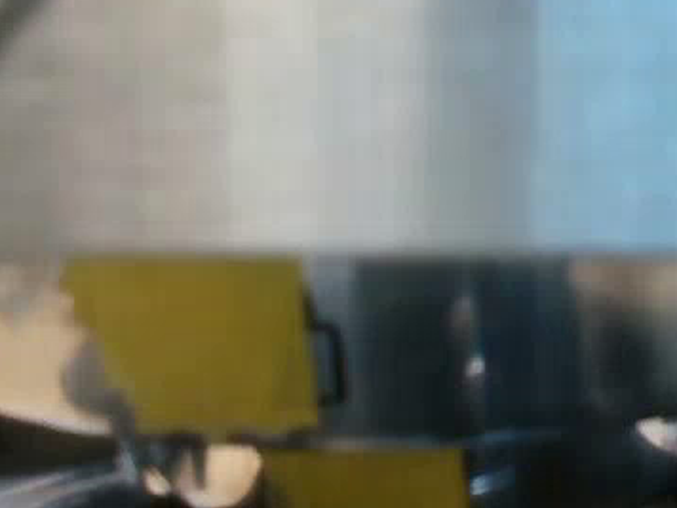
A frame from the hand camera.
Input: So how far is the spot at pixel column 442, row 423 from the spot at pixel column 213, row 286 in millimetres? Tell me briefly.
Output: Best guess: 18 mm.
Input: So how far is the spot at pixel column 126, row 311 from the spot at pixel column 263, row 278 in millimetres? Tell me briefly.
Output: Best guess: 9 mm.
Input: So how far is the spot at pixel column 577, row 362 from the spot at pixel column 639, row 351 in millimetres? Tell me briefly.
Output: Best guess: 4 mm.
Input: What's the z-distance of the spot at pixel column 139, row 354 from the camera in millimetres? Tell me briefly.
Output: It's roughly 78 mm from the lens.
